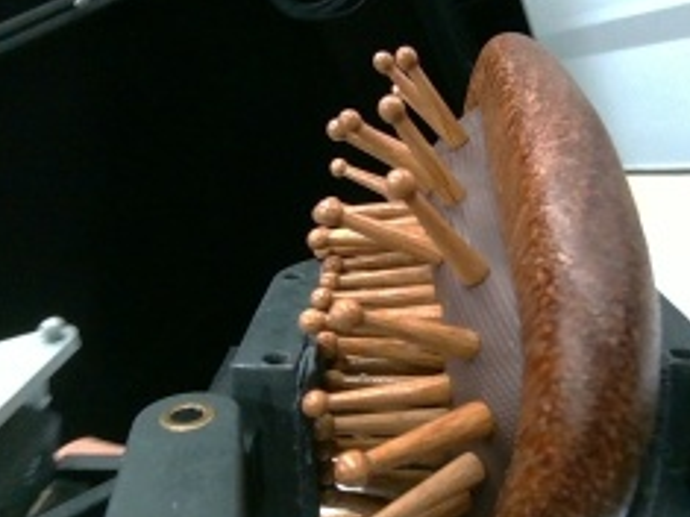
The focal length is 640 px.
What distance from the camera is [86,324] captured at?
1.320 metres

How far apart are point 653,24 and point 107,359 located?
1.397 meters

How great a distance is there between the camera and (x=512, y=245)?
0.255ft

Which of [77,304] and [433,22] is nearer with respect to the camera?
[77,304]

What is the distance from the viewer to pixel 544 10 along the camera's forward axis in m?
1.583

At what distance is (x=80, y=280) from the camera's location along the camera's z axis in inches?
51.24

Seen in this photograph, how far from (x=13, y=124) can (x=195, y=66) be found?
36.6cm

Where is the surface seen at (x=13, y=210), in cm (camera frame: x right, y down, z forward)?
(-60.2, -8.8, 121.6)

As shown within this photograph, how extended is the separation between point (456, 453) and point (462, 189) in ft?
0.134

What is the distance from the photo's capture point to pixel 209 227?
4.699 ft

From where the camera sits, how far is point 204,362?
1.462m

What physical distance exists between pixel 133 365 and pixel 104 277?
0.198 metres

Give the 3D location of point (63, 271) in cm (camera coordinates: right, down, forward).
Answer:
(-54.2, 2.6, 128.2)

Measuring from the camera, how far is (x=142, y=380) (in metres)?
1.391

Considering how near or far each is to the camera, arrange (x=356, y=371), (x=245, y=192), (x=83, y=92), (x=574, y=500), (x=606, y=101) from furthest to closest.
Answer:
(x=606, y=101), (x=245, y=192), (x=83, y=92), (x=356, y=371), (x=574, y=500)

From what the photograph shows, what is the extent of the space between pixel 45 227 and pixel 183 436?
4.257 feet

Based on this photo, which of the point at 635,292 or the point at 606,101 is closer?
the point at 635,292

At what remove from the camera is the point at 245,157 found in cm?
145.1

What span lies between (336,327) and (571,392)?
1.43 inches

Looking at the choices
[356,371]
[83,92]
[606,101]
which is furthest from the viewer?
[606,101]

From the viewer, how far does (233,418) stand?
0.078 m

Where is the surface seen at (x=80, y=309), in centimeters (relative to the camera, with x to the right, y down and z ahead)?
(-52.0, 10.3, 131.0)

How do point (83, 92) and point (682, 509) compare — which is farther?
point (83, 92)
